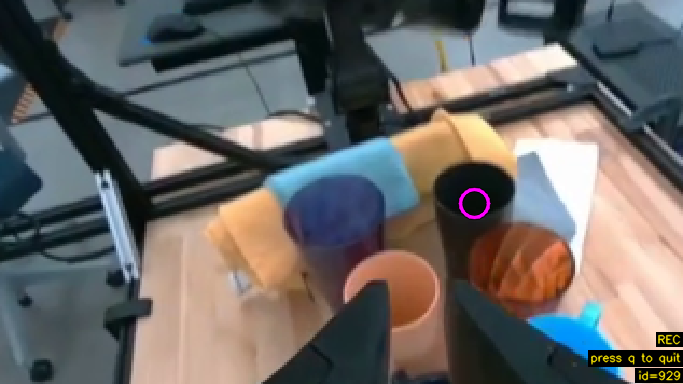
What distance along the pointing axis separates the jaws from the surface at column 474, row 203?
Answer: 15.3 inches.
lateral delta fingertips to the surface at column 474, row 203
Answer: Right 3.4 inches.
